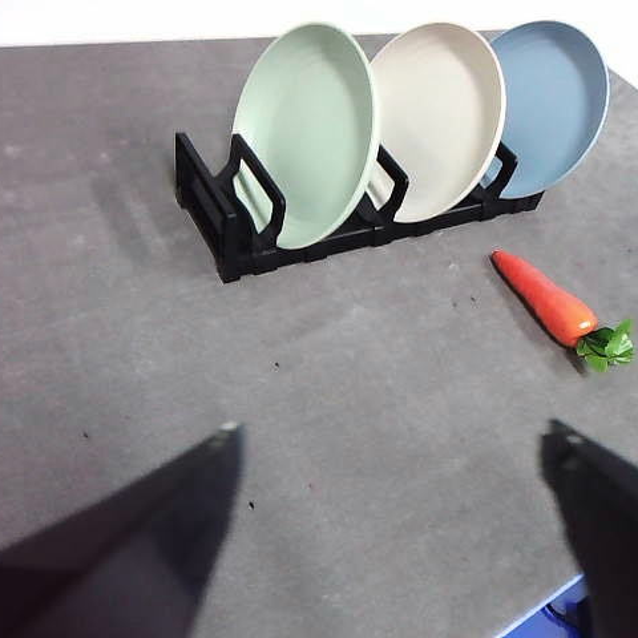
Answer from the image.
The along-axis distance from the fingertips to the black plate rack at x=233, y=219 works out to 372 millimetres.
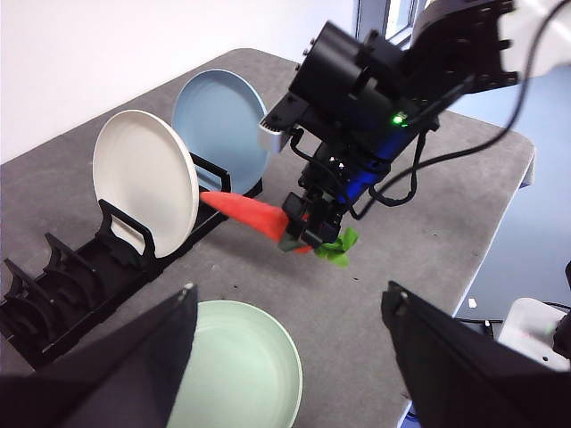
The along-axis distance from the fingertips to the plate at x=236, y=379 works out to 251 millimetres.
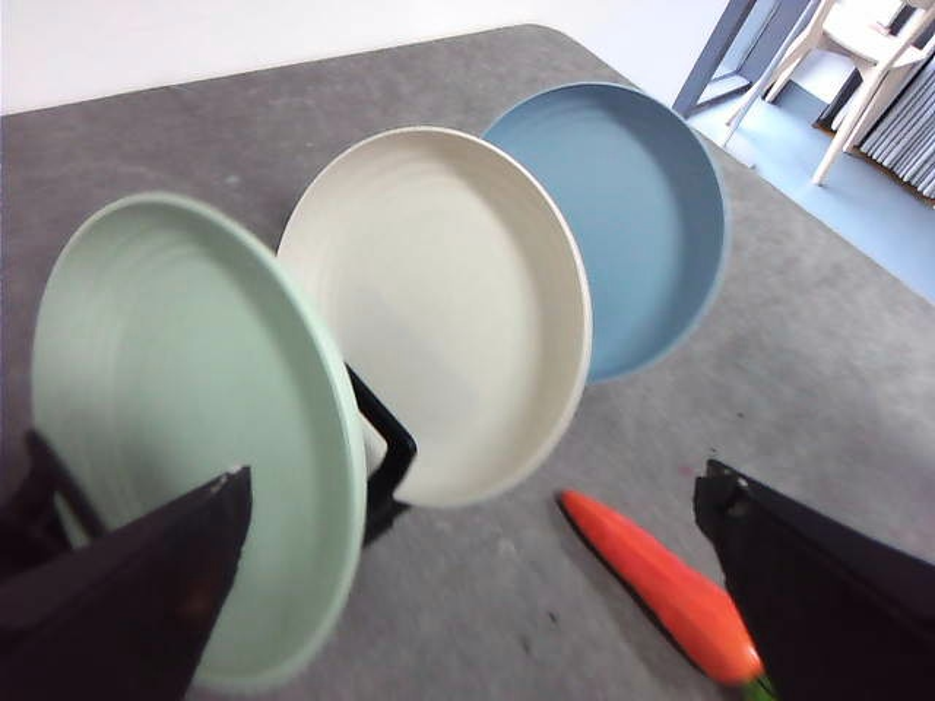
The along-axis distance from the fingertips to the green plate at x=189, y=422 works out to 159 millimetres.
